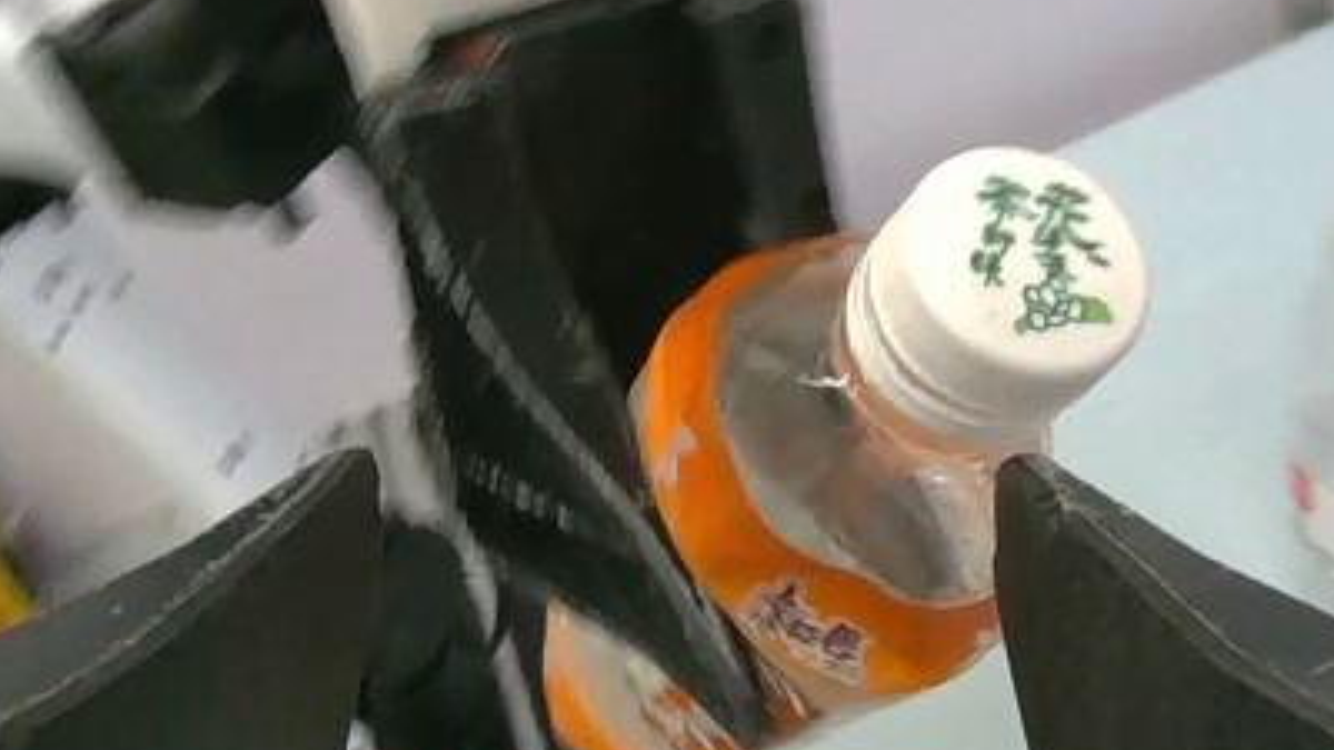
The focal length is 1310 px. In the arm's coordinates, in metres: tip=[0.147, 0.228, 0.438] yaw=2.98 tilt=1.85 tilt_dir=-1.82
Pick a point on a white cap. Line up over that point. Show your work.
White cap: at (995, 301)
Where the gripper would land: below the picture
Gap right in the picture ≈ 0.038 m
Gap up in the picture ≈ 0.005 m
Picture right, in the arm's axes = (cos(yaw), sin(yaw)) = (cos(2.98), sin(2.98)) = (-0.987, 0.161)
Picture up, in the arm's axes = (-sin(yaw), cos(yaw)) = (-0.161, -0.987)
Move = gap right × picture right + gap up × picture up = 0.038 × (-0.987, 0.161) + 0.005 × (-0.161, -0.987) = (-0.038, 0.001) m
Goal = tip + move = (0.147, 0.228) + (-0.038, 0.001) = (0.109, 0.229) m
Distance to move = √((-0.038)² + 0.001²) = 0.038 m
Lined up to begin with (within 0.02 m)? 0.038 ≥ 0.02, so no
